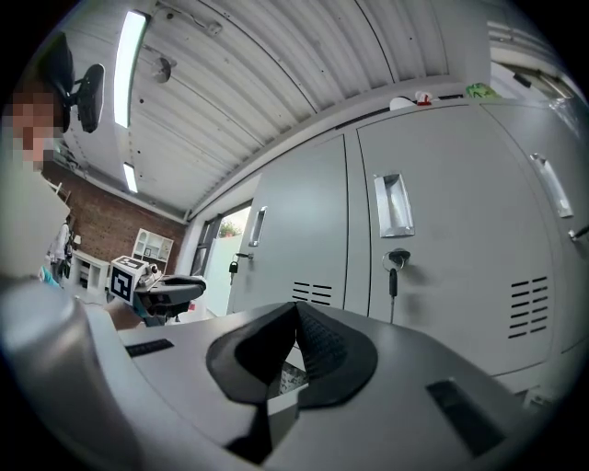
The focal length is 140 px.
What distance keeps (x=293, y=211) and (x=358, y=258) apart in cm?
15.8

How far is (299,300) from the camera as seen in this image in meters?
0.200

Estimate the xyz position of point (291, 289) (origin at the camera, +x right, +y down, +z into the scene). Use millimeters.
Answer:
(-8, 89, 215)

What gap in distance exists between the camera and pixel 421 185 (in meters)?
0.137

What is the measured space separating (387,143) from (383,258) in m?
0.190

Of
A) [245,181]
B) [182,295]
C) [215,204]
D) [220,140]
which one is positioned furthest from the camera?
[215,204]

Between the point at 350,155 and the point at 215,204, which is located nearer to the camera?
the point at 350,155

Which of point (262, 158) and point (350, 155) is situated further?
point (262, 158)

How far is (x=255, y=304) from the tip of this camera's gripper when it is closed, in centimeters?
18.8

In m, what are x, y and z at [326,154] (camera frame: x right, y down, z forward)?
(0.063, -0.170, 0.268)

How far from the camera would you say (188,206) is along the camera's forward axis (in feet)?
9.059

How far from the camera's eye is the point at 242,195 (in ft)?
6.479

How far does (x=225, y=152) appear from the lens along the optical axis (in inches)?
58.52

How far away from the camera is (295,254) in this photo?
233mm

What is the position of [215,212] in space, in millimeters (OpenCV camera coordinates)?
(-1672, -438, 2637)

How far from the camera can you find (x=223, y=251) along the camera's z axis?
2110 mm

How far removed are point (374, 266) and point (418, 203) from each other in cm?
9.6

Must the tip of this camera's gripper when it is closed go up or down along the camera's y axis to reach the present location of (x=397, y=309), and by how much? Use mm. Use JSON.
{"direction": "down", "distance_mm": 28}

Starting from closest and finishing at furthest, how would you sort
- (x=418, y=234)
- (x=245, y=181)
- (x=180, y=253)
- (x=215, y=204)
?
(x=418, y=234), (x=245, y=181), (x=215, y=204), (x=180, y=253)

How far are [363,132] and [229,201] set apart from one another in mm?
2313

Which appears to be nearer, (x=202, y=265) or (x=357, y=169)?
(x=357, y=169)

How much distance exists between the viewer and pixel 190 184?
2.033 metres

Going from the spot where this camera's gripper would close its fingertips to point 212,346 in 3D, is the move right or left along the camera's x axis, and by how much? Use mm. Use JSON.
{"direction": "left", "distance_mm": 26}

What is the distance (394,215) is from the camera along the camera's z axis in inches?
6.00

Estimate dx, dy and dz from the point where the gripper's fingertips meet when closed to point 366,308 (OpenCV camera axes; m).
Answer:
(0.088, 0.033, 0.033)

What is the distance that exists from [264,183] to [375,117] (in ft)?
1.083

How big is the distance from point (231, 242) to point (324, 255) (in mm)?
2095
